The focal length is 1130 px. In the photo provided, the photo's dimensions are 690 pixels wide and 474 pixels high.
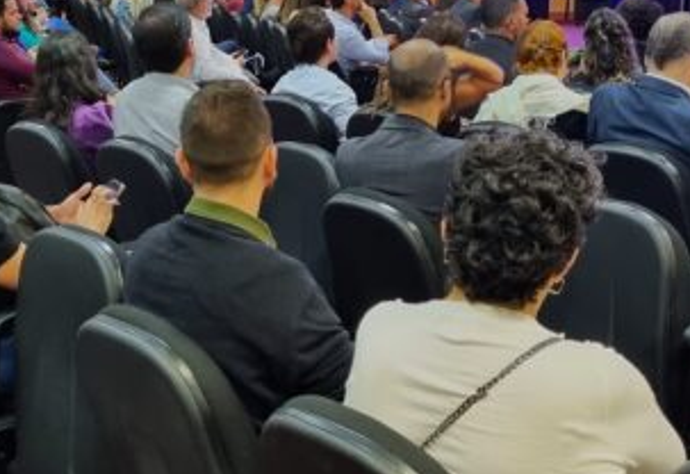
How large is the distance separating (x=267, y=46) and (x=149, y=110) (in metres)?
3.91

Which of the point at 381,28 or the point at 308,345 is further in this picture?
the point at 381,28

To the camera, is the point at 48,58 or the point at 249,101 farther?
the point at 48,58

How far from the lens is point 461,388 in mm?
1517

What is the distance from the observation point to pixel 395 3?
9.65m

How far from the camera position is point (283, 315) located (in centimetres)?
197

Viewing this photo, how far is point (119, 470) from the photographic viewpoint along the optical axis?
6.48 ft

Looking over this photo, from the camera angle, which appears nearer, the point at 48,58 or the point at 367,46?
the point at 48,58

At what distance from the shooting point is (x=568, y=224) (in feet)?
5.43

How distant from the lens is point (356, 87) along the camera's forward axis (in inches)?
281

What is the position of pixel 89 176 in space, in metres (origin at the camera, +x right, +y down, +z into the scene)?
(-1.00, -0.24, 4.42)

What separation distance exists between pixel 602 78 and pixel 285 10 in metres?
4.23

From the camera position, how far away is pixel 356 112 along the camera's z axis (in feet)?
15.3

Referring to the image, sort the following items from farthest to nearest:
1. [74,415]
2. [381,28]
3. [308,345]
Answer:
[381,28] → [74,415] → [308,345]

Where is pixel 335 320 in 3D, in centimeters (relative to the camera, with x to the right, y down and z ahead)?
(-2, 15, 204)

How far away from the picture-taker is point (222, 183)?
2.13 meters

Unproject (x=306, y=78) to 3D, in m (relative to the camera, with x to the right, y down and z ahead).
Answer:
(-0.18, -0.74, 5.30)

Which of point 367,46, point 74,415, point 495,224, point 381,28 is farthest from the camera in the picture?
point 381,28

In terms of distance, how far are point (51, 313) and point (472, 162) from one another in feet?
3.52

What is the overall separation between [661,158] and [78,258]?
5.62ft

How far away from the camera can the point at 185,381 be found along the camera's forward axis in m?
1.65

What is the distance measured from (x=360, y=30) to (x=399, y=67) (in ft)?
15.0

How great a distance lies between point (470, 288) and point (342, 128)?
3.63 m
